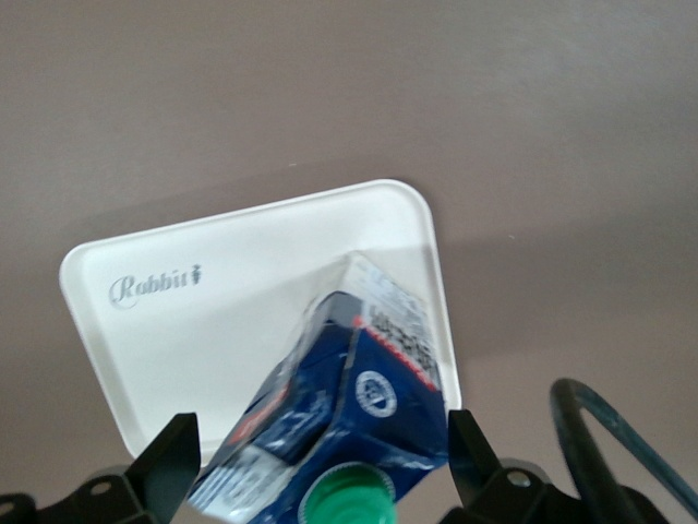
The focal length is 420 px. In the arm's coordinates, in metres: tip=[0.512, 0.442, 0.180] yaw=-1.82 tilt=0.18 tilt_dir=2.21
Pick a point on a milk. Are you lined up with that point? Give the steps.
Milk: at (349, 404)
Going straight down, the gripper lands at: (323, 417)
Offset right in the picture ≈ 0.011 m
Offset up in the picture ≈ 0.016 m
Picture right, in the arm's axes = (cos(yaw), sin(yaw)) = (cos(-1.82), sin(-1.82)) = (-0.247, -0.969)
Picture up, in the arm's axes = (-sin(yaw), cos(yaw)) = (0.969, -0.247)
Move = offset right × picture right + offset up × picture up = 0.011 × (-0.247, -0.969) + 0.016 × (0.969, -0.247) = (0.013, -0.015) m
New position = tip + move = (0.512, 0.442) + (0.013, -0.015) = (0.525, 0.427) m
Length of the move = √(0.013² + (-0.015)²) = 0.01985 m
Lined up (within 0.02 m)? 0.01985 < 0.02, so yes
